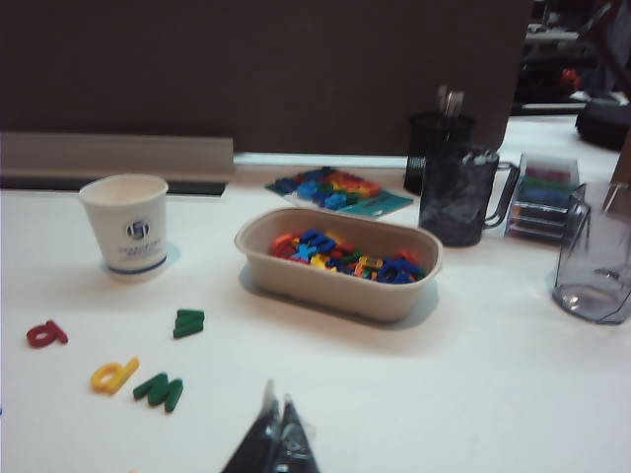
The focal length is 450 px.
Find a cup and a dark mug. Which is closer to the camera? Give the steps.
Cup: at (123, 204), depth ≈ 38.5 cm
Dark mug: at (460, 171), depth ≈ 46.0 cm
Compare the depths: 38.5 < 46.0
Closer: cup
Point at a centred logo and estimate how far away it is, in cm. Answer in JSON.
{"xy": [139, 227], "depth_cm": 40.4}
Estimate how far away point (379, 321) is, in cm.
38.2
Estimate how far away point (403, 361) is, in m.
0.343
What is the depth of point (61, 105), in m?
0.694
